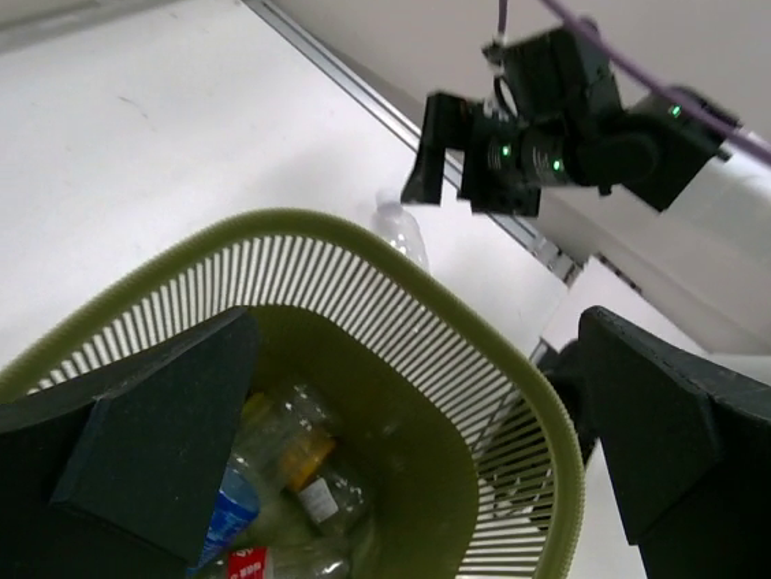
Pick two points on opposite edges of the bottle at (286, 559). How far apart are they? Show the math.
Actual size ≈ 10.5 cm
Endpoints: (219, 559), (347, 559)
Size in the image = 347 − 219 = 128 px
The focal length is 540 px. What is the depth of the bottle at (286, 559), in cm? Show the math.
Distance from the camera = focal length × actual size ÷ size in the image = 540 × 10.5 ÷ 128 = 44.3 cm
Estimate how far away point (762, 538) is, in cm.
6.8
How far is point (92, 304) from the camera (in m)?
0.234
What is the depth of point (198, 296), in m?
0.307
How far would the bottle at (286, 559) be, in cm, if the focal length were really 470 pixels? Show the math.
Distance from the camera = focal length × actual size ÷ size in the image = 470 × 10.5 ÷ 128 = 38.6 cm
